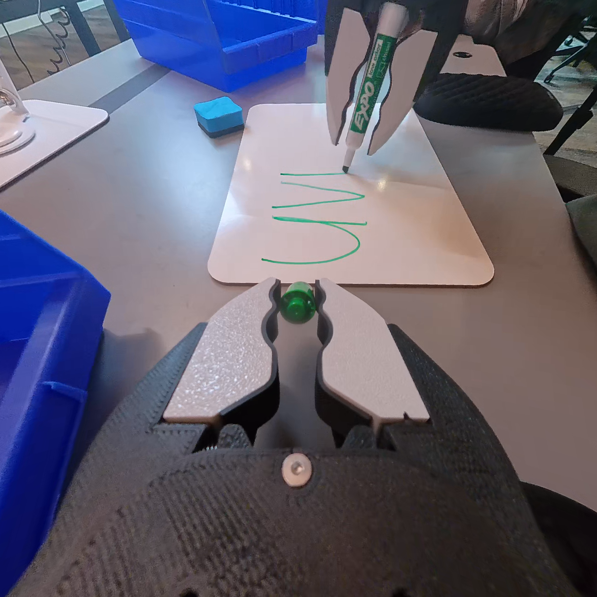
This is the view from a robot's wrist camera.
How far off is the point at column 399, row 592 from whoever took this picture?
a) 0.5 centimeters
b) 1.9 centimeters
c) 1.0 centimeters
d) 3.7 centimeters
d
How far off is the whiteboard near column 420, row 245 from whoever took this picture?
a) 38.0 centimeters
b) 21.5 centimeters
c) 12.2 centimeters
b
How far off is the point at column 231, row 275 from whoever took this picture?
a) 14.1 centimeters
b) 7.0 centimeters
c) 10.0 centimeters
d) 19.9 centimeters
d
How far off is the green marker cap near column 296, row 306 from whoever took this picture?
a) 11.7 centimeters
b) 23.0 centimeters
a
How far off is the blue eraser near column 219, row 115 from whoever took this picture?
a) 16.8 centimeters
b) 30.5 centimeters
c) 55.6 centimeters
d) 101.3 centimeters
b
How far off is the grey worktop near column 145, row 210 from whoever took this picture?
a) 24.4 centimeters
b) 12.9 centimeters
c) 46.1 centimeters
d) 6.8 centimeters
a
Between the point at column 274, row 351 and the point at column 141, row 300, which is nearer the lens?
a) the point at column 274, row 351
b) the point at column 141, row 300
a
